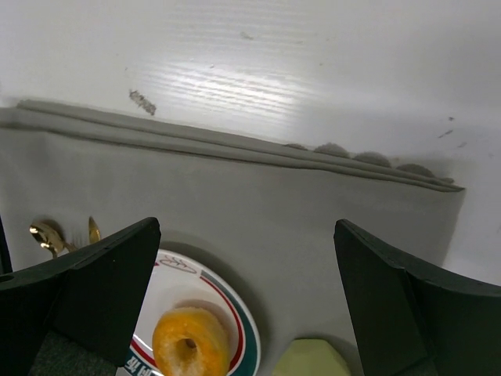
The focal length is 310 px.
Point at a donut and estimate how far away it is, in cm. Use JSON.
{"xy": [190, 338], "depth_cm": 29.8}
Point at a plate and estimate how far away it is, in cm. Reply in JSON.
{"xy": [182, 282], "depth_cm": 32.5}
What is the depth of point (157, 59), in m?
0.27
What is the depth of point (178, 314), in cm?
30.5
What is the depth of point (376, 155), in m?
0.25
